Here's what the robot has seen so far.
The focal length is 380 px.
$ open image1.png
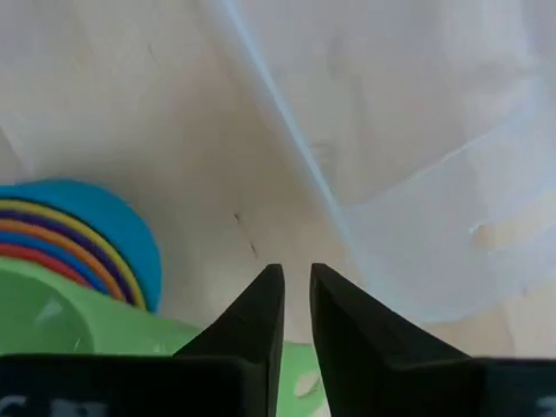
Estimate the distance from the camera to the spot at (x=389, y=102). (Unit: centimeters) 17.5 centimeters
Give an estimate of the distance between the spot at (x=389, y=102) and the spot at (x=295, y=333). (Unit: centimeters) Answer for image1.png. 11.8 centimeters
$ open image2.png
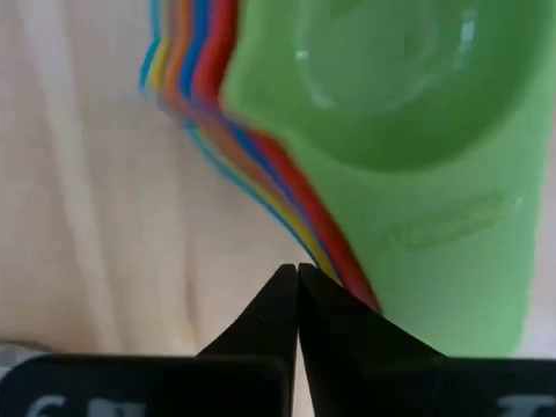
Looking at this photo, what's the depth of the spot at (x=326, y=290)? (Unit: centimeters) 8.6 centimeters
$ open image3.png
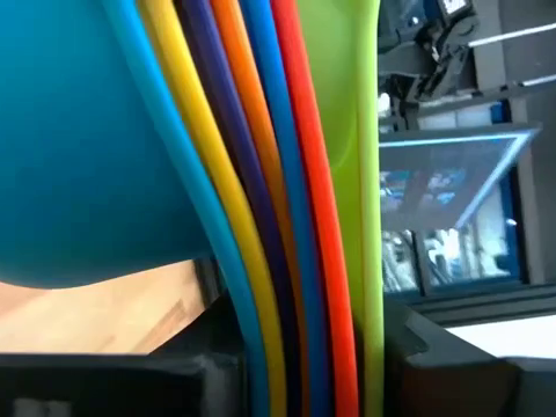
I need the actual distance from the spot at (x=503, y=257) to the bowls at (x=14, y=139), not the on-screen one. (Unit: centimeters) 398.3 centimeters
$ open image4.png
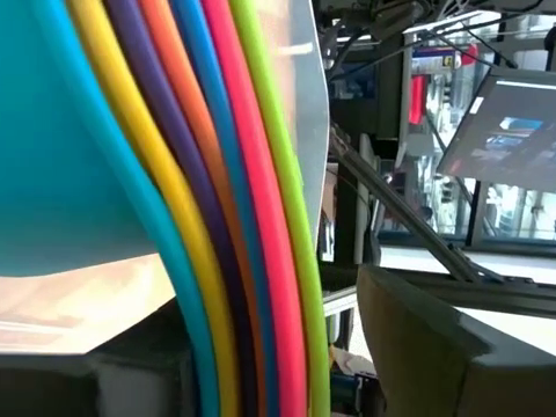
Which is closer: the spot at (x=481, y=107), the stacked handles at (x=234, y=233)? the stacked handles at (x=234, y=233)
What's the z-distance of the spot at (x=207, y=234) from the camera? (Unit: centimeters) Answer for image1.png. 16.9 centimeters
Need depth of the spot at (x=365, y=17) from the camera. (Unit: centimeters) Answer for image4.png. 43.8 centimeters
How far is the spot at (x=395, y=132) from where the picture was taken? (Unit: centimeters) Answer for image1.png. 17.8 centimeters
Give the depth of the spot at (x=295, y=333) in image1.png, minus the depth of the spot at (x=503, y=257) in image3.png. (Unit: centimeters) -326.1 centimeters
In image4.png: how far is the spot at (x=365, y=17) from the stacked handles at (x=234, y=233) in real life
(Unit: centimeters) 44.6 centimeters
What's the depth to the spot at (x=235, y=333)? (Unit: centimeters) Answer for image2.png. 6.5 centimeters
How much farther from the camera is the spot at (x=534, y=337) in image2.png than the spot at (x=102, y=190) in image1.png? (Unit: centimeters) 2.4 centimeters
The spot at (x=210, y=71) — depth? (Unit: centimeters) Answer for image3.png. 6.4 centimeters
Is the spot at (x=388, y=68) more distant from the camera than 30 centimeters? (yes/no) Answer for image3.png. yes
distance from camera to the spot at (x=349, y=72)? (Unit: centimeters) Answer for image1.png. 16.9 centimeters
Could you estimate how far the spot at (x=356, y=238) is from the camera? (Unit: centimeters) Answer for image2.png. 13.6 centimeters
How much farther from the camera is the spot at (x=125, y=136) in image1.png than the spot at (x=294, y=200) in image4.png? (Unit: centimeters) 8.8 centimeters
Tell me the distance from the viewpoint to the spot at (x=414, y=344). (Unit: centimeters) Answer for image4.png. 7.5 centimeters
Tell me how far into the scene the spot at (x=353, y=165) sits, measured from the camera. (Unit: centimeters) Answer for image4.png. 50.0 centimeters
